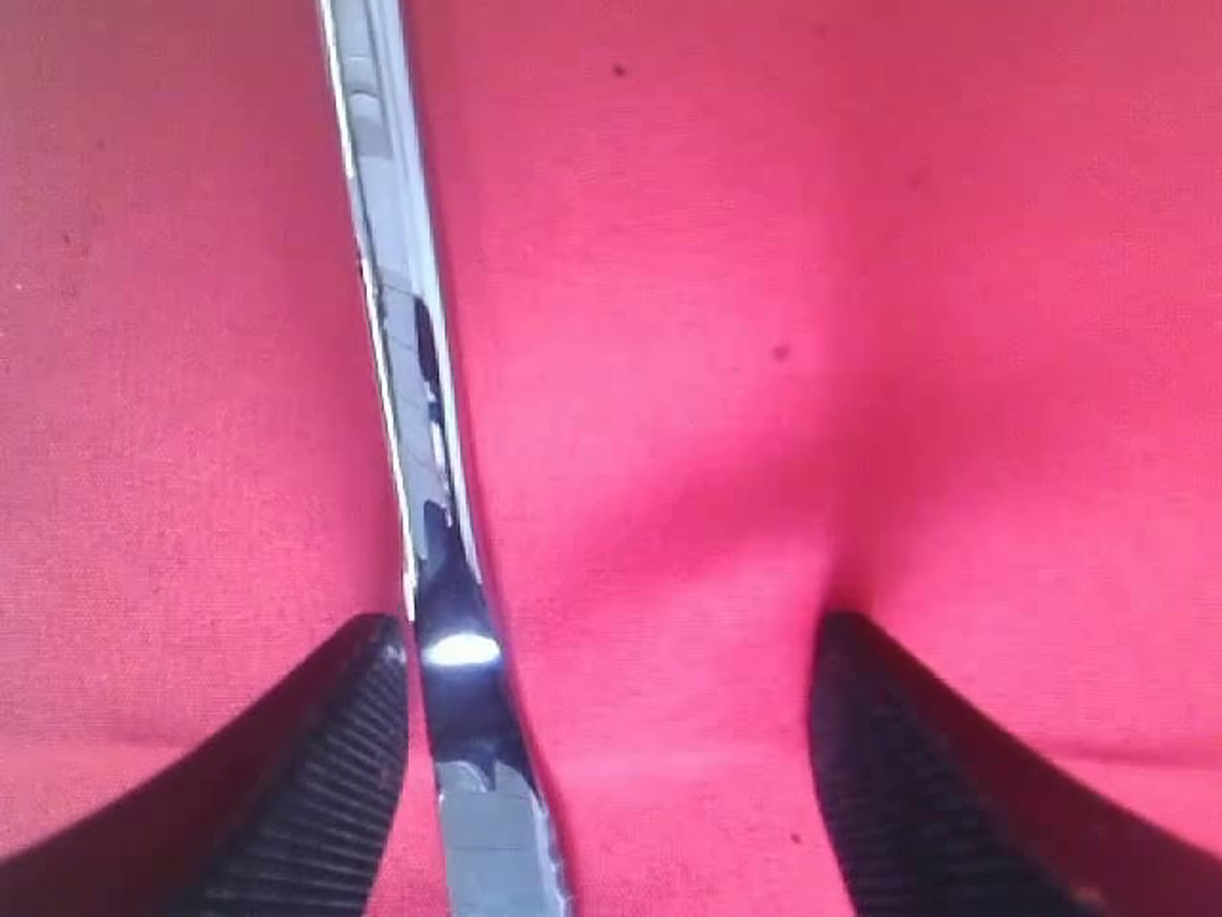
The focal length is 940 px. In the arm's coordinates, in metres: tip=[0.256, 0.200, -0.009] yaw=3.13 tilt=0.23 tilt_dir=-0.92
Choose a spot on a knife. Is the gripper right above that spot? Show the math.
Knife: at (428, 478)
Where the gripper would land: (621, 677)
Offset right in the picture: about -0.025 m
Offset up in the picture: about 0.026 m
Picture right, in the arm's axes = (cos(yaw), sin(yaw)) = (cos(3.13), sin(3.13)) = (-1.000, 0.012)
Picture up, in the arm's axes = (-sin(yaw), cos(yaw)) = (-0.012, -1.000)
Move = offset right * picture right + offset up * picture up = -0.025 * (-1.000, 0.012) + 0.026 * (-0.012, -1.000) = (0.025, -0.026) m
New position = tip + move = (0.256, 0.200) + (0.025, -0.026) = (0.281, 0.174) m
Length of the move = sqrt(0.025^2 + (-0.026)^2) = 0.036 m
Lined up (within 0.02 m)? 0.036 >= 0.02, so no
